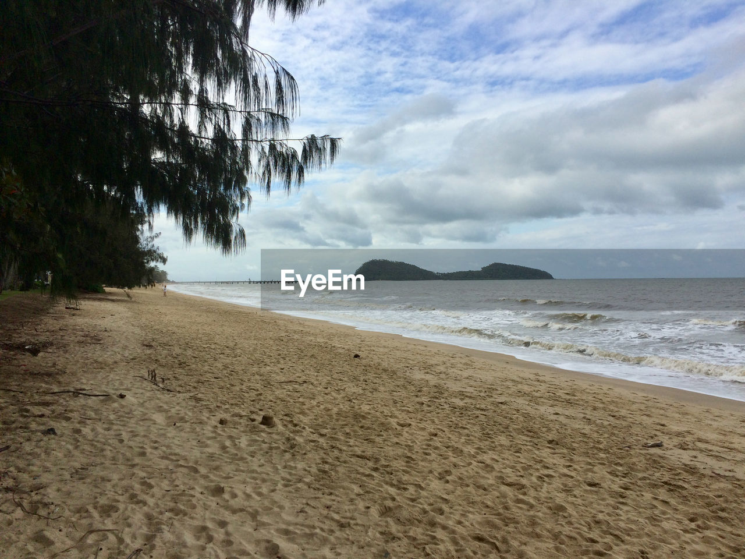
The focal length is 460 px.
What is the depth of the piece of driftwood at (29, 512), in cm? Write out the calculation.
Opposite edges: (12, 492), (60, 517)
True size ~ 33.5 cm
Size in pixels = sqrt((60 - 12)**2 + (517 - 492)**2) = 54 px
Distance from the camera = focal length * true size / size in pixels = 460 * 33.5 / 54 = 285.4 cm
